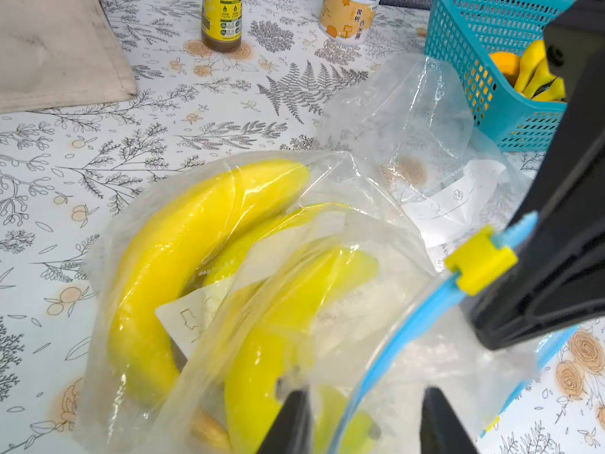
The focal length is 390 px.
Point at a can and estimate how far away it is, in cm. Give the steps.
Position in the image: (351, 0)
Edges: (323, 1), (375, 12)
Size in the image = √((375 − 323)² + (12 − 1)²) = 53 px
Real size ≈ 7.1 cm
Distance = focal length × real size / size in the image = 390 × 7.1 / 53 = 52.2 cm
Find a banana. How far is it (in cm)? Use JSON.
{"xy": [252, 191], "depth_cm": 22.9}
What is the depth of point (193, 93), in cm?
40.3
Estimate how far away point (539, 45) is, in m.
0.52
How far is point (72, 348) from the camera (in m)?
0.24
